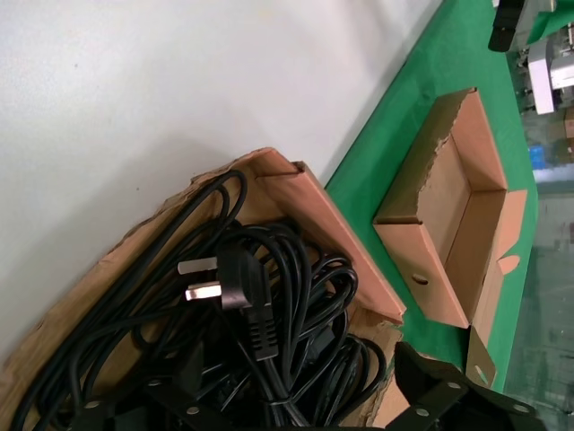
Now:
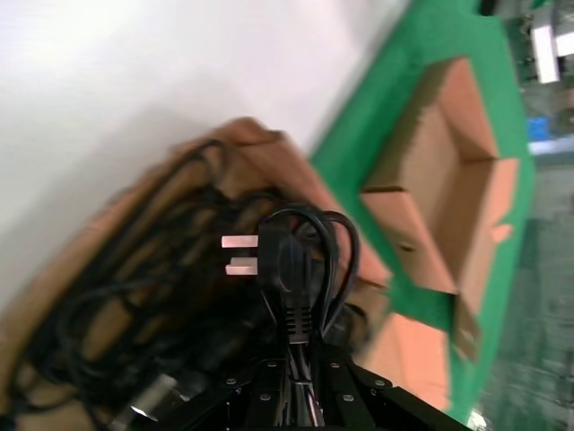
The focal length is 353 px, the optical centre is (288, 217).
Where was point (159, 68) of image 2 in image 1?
[180, 96]
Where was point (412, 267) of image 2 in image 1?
[423, 299]
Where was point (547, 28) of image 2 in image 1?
[543, 61]
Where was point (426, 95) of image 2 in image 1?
[439, 127]
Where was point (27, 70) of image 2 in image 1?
[51, 97]
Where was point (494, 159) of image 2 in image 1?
[503, 190]
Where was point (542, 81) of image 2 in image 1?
[538, 111]
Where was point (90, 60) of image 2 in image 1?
[113, 88]
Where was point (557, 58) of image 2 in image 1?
[553, 91]
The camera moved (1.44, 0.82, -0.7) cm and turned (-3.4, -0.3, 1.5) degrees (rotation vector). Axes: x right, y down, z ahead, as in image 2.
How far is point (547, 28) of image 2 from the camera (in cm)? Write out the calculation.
In image 1: (543, 61)
Lens distortion: small
Corrected for the turn = (543, 61) rotated by (3.4, 0.3, -1.5) degrees = (549, 28)
Shift in x = 549 - 547 = 2 px, too small to triangulate
Depth ≈ 368.2 cm
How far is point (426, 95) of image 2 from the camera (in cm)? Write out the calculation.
In image 1: (439, 127)
Lens distortion: small
Corrected for the turn = (439, 127) rotated by (3.4, 0.3, -1.5) degrees = (441, 100)
Shift in x = 441 - 426 = 15 px
Pixels from centre = 441 - 288 = 153 px
Depth = (focal length * move right - pixels from centre * move ahead) / shift = (353 * 1.44 - 153 * (-0.7)) / 15 = (508.32 - (-107.1)) / 15 = 615.42 / 15 = 41.0 cm
